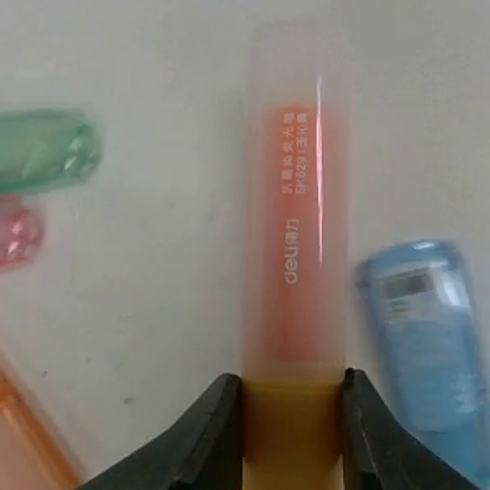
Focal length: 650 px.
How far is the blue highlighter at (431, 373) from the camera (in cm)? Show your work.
Actual span ≈ 2.5 cm
Opposite edges: (386, 383), (483, 363)
Apparent span = √((483 − 386)² + (383 − 363)²) = 99 px
Depth = focal length × actual span / apparent span = 650 × 2.5 / 99 = 16.4 cm
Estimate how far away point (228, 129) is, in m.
0.186
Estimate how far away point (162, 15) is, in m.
0.188
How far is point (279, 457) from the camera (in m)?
0.135
